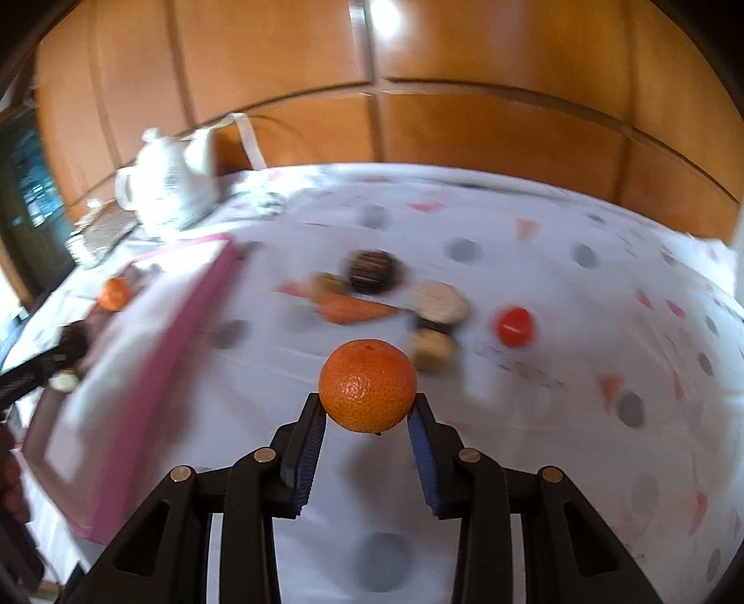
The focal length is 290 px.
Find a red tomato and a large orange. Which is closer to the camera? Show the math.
Red tomato: pixel (512, 325), depth ≈ 17.1 cm
Large orange: pixel (368, 380), depth ≈ 9.9 cm
Depths: 9.9 < 17.1
Closer: large orange
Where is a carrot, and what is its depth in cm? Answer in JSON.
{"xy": [339, 309], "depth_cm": 19.5}
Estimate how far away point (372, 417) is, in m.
0.099
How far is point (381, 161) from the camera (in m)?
0.393
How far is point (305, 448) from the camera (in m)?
0.082
